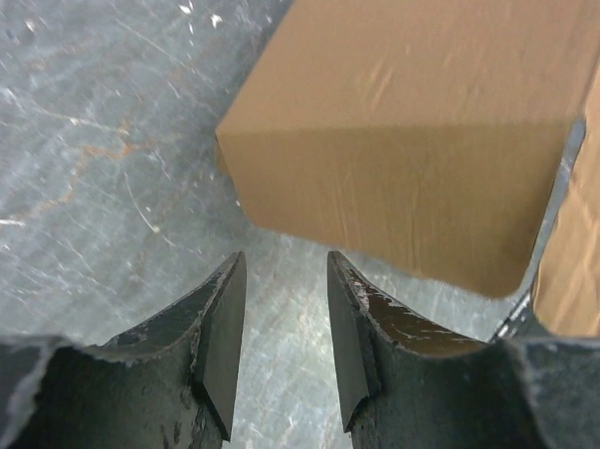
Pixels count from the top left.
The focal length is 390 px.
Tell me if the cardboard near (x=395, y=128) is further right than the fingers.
Yes.
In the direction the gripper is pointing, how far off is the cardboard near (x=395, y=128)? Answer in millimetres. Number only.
23
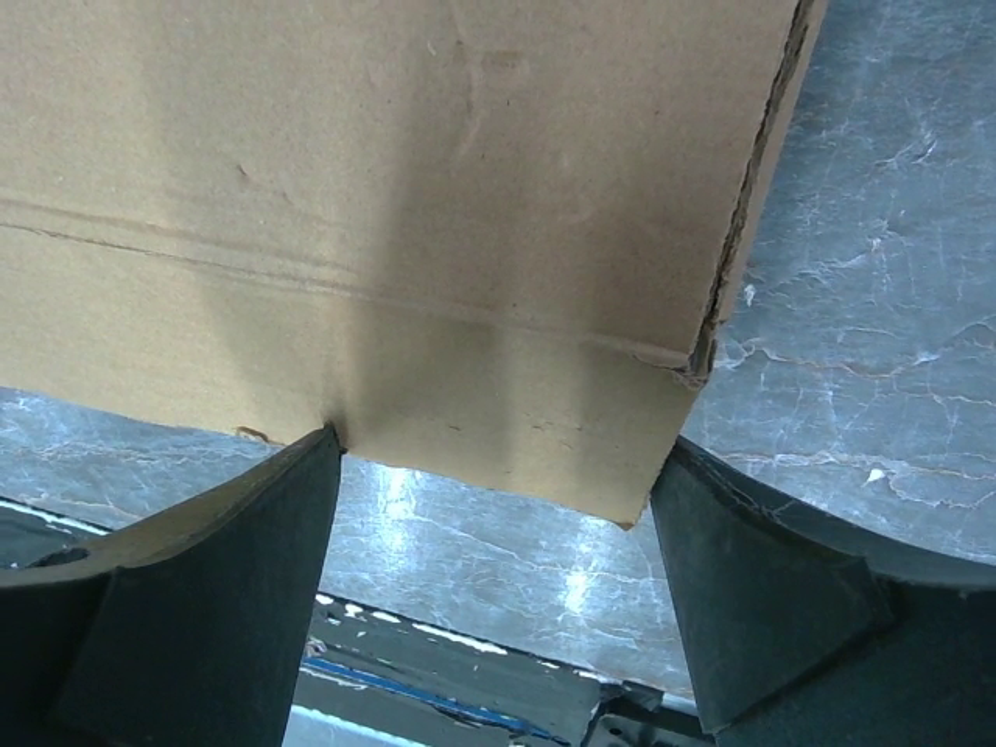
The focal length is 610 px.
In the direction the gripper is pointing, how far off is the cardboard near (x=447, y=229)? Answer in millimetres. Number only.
8
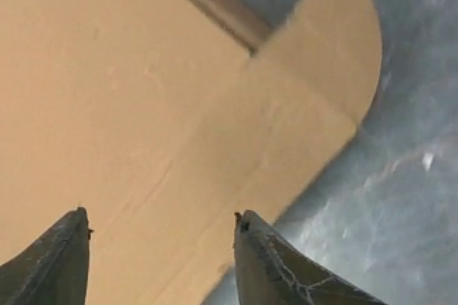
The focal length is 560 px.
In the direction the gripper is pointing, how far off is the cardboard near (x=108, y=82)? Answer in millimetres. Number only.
138
